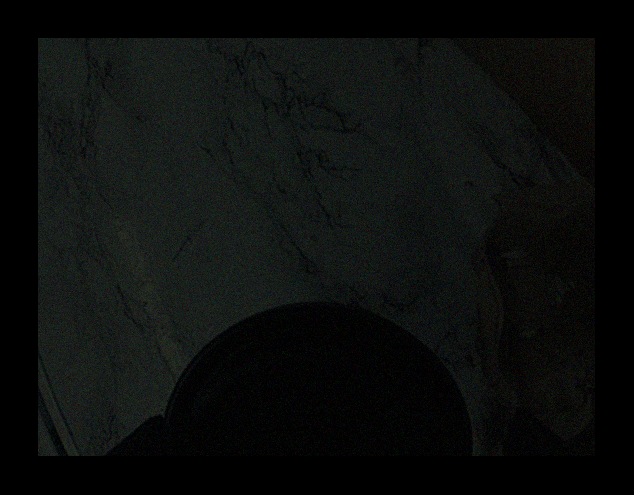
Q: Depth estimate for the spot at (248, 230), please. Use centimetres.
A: Approximately 22.7 cm
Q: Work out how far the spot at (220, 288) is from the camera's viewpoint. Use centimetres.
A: Approximately 22.3 cm
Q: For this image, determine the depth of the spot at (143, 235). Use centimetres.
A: Approximately 22.8 cm
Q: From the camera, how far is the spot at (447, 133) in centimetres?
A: Approximately 23.3 cm
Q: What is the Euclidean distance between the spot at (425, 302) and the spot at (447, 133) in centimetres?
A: Approximately 9.8 cm
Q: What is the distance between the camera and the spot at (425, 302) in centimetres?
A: Approximately 22.1 cm
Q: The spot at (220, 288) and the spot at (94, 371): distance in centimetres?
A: Approximately 9.3 cm
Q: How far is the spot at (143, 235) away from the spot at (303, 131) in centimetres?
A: Approximately 10.9 cm
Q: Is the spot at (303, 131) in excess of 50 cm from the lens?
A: No
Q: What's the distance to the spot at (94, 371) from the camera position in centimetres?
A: Approximately 21.8 cm
